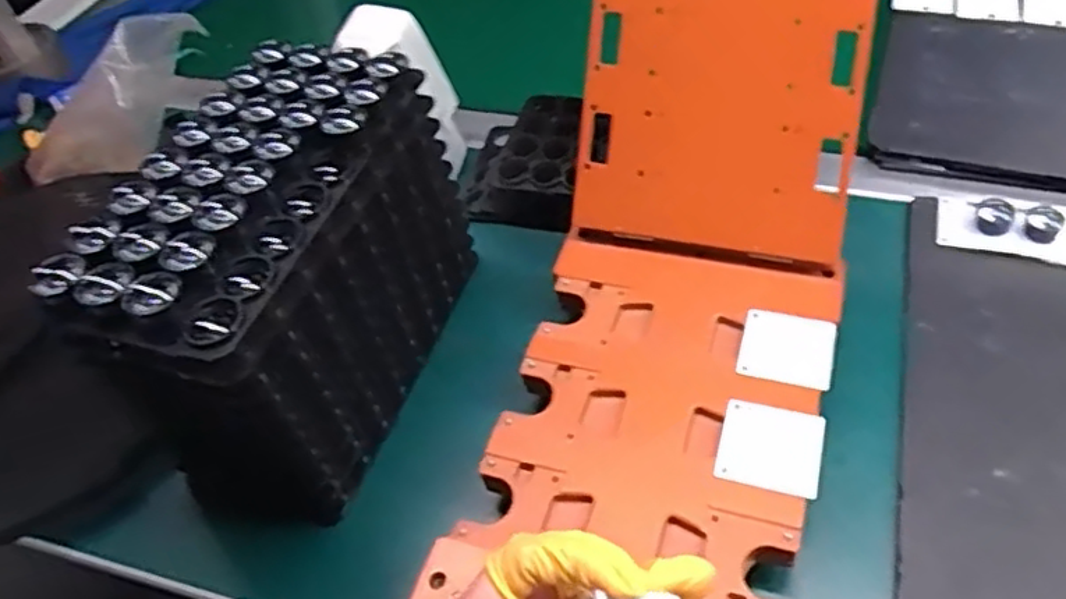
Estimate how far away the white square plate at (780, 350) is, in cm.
44.2
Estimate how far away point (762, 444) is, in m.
0.403
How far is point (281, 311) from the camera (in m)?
0.387
